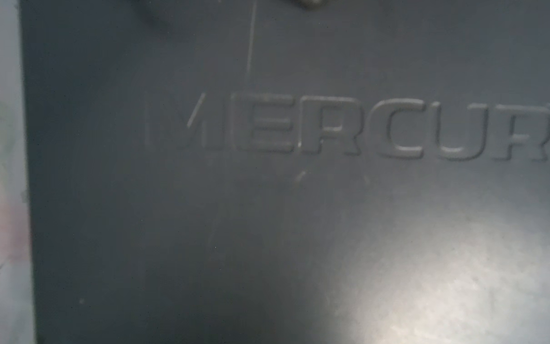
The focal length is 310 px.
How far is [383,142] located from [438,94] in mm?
15

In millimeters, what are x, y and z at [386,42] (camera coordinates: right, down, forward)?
(23, -25, 66)

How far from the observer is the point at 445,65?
65 millimetres

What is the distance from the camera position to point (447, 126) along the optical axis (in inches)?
2.57

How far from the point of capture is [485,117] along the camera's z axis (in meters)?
0.07

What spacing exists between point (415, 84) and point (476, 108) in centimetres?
1.4

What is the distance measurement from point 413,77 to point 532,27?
0.084 ft

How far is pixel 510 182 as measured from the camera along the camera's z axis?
0.07 m

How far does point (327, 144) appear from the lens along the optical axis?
0.07m

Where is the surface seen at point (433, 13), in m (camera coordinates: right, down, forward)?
(0.032, -0.030, 0.065)

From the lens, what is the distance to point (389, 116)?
0.07m

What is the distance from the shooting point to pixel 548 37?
65 mm

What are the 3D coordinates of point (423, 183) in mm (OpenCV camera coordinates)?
(32, 3, 66)

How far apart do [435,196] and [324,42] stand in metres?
0.04

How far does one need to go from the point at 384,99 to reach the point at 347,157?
1.4 centimetres

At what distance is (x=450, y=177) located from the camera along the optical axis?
6.6 centimetres

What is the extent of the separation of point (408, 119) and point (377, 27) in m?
0.02

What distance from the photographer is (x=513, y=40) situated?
65mm
